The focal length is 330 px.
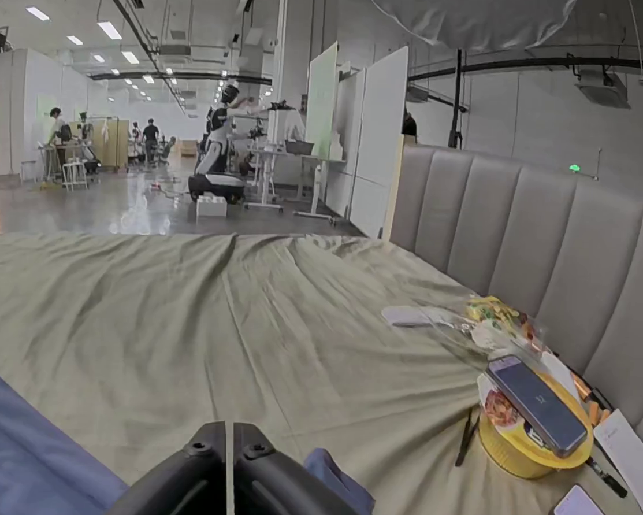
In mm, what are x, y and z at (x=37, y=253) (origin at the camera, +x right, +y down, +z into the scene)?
(-691, -26, 597)

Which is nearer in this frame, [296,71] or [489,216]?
[489,216]

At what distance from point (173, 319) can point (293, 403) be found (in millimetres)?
242

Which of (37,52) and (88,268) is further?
(37,52)

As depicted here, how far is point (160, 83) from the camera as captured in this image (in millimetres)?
5933

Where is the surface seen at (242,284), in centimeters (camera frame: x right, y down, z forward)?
(-15.7, 5.4, 64.1)

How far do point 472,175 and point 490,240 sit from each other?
6.95 inches

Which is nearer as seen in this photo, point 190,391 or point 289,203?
point 190,391

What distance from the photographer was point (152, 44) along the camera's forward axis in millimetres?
5821

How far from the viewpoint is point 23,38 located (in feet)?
12.669

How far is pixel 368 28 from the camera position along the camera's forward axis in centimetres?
620.0

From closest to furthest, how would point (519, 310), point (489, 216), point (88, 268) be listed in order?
point (88, 268) < point (519, 310) < point (489, 216)

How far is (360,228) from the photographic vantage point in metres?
3.343

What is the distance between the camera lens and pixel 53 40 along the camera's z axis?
4495 mm

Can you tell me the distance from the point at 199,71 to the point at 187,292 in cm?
756.8

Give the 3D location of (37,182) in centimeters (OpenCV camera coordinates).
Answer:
(-517.0, -160.3, 445.1)

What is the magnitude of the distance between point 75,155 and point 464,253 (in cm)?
641.7

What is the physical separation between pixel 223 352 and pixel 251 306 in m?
0.146

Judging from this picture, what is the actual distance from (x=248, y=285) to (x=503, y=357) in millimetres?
476

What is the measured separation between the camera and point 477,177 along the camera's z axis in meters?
0.803

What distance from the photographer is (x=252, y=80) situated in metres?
6.506

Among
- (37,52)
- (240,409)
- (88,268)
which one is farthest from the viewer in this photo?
(37,52)

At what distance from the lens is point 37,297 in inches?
16.68
